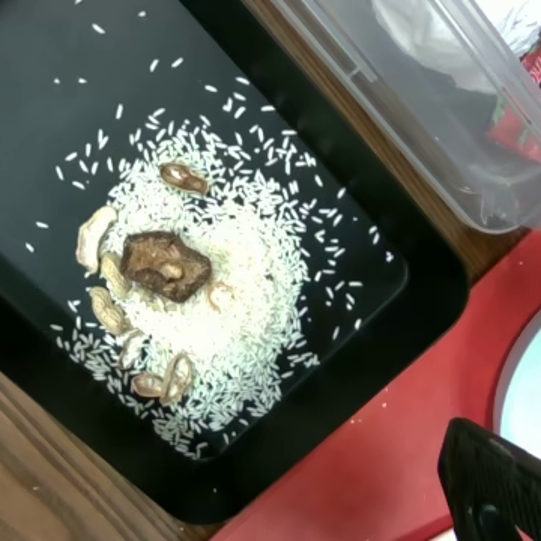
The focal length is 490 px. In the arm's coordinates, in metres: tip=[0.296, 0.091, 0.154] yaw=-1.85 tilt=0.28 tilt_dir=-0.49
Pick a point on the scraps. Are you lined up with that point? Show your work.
Scraps: at (164, 263)
Where the gripper would land: (188, 292)
Error right in the picture ~ -0.012 m
Error up in the picture ~ 0.011 m
Picture right, in the arm's axes = (cos(yaw), sin(yaw)) = (cos(-1.85), sin(-1.85)) = (-0.276, -0.961)
Picture up, in the arm's axes = (-sin(yaw), cos(yaw)) = (0.961, -0.276)
Move = error right * picture right + error up * picture up = -0.012 * (-0.276, -0.961) + 0.011 * (0.961, -0.276) = (0.014, 0.008) m
Target = tip + move = (0.296, 0.091) + (0.014, 0.008) = (0.310, 0.099) m
Distance to move = sqrt(0.014**2 + 0.008**2) = 0.016 m
Lined up (within 0.02 m)? 0.016 < 0.02, so yes
